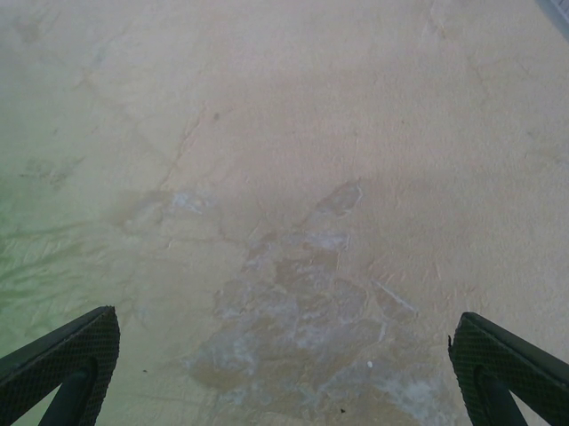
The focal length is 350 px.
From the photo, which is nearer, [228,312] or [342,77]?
[228,312]

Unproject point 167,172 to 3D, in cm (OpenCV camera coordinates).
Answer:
(-6.2, -2.1, 18.7)

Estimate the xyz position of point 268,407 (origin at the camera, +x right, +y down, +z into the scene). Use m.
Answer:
(-0.006, 0.077, 0.136)

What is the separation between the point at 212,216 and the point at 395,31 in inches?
6.65

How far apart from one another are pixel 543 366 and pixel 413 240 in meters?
0.098

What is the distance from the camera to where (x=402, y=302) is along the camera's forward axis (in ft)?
0.493

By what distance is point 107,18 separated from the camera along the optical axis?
0.250m

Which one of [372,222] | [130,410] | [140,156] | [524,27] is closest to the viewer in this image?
[130,410]

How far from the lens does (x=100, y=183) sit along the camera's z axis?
18.7 centimetres

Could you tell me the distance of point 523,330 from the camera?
14.3cm

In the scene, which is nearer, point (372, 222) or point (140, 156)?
point (372, 222)

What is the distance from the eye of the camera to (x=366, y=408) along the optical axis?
0.134m

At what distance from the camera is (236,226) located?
0.560ft

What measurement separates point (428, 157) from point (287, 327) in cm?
11.2

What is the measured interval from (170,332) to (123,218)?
0.064 m

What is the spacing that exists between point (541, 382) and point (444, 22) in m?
0.231

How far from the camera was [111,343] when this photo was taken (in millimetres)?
94

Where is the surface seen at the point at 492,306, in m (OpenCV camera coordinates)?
(0.089, 0.041, 0.147)

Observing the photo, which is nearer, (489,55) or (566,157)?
(566,157)

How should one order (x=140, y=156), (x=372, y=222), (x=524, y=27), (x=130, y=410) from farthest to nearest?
1. (x=524, y=27)
2. (x=140, y=156)
3. (x=372, y=222)
4. (x=130, y=410)

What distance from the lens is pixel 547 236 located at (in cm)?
15.9

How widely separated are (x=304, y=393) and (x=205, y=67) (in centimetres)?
19.2

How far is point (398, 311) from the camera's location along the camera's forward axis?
0.489ft
